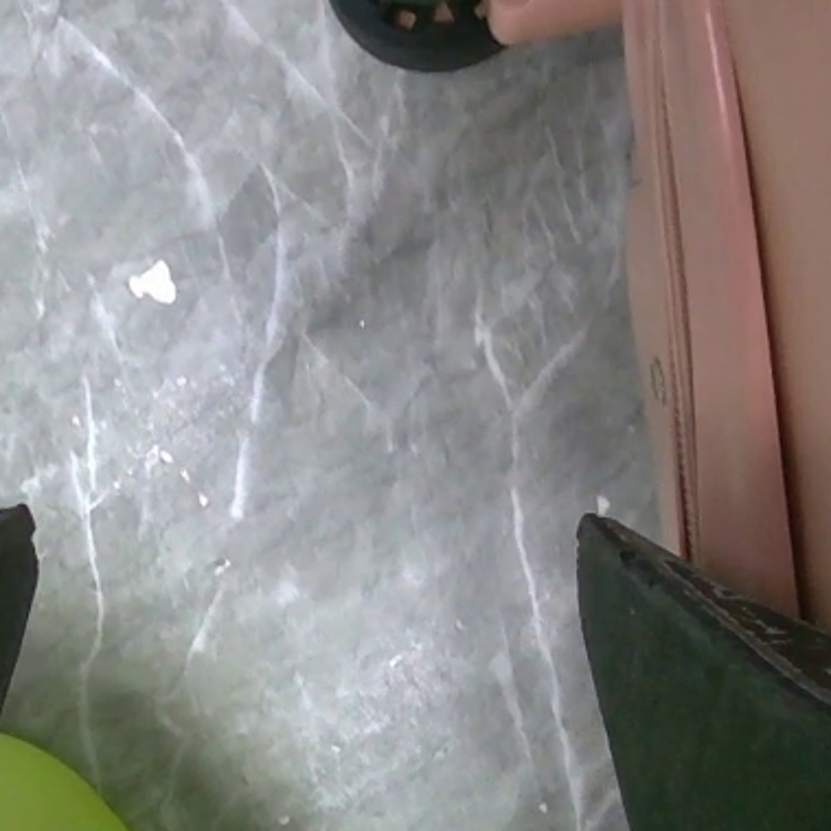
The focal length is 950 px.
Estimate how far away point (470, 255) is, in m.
0.249
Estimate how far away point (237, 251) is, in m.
0.254
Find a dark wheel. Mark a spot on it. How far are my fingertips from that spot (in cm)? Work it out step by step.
Where the fingertips would meet: pixel (300, 534), depth ~ 14.9 cm
Dark wheel: pixel (428, 38), depth ~ 23.0 cm
Forward = object depth - fingertip depth = 23.0 - 14.9 = 8.1 cm
Right of the fingertips ~ 2.8 cm
Down from the fingertips ~ -11.1 cm
Distance = sqrt(forward**2 + right**2 + down**2) = sqrt(8.1**2 + 2.8**2 + (-11.1)**2) = 14.0 cm
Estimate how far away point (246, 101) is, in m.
0.245
